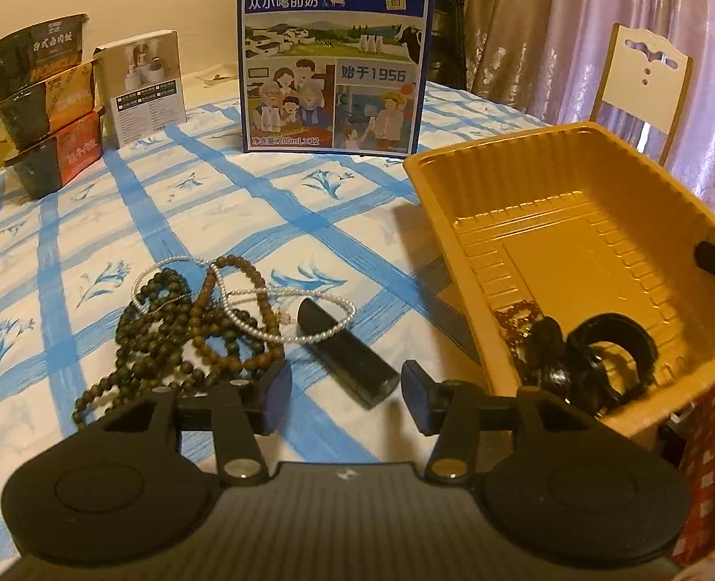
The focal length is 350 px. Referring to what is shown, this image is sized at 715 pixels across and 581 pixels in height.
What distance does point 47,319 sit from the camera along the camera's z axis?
19.8 cm

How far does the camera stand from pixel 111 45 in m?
0.357

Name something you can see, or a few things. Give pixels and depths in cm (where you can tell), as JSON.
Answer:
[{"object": "dark green bead string", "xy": [167, 322]}, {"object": "blue milk carton box", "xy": [332, 66], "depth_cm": 35.2}, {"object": "brown bead string", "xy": [233, 331]}, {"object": "dark rectangular bar", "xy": [347, 355], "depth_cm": 19.0}, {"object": "small white box", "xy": [143, 85], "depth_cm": 42.4}, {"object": "black bangle", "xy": [612, 350]}]

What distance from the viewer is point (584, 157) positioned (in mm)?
281

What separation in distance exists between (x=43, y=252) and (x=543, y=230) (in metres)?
0.493

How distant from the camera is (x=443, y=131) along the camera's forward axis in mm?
518

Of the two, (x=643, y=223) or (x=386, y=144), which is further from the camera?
(x=386, y=144)

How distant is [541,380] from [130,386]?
22.0cm

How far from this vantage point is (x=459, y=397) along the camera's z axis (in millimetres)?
92

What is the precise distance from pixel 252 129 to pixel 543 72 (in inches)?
59.35

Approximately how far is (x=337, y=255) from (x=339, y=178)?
0.453ft

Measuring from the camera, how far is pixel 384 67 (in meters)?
0.353

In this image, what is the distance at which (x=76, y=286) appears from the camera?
227 mm

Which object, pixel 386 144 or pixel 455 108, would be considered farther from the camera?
pixel 455 108

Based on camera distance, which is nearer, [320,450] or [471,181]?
[320,450]

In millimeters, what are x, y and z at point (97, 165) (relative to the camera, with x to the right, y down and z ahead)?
(-399, -189, 408)

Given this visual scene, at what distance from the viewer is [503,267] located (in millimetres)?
267

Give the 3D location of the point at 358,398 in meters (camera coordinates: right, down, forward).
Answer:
(0.001, 0.059, 0.185)
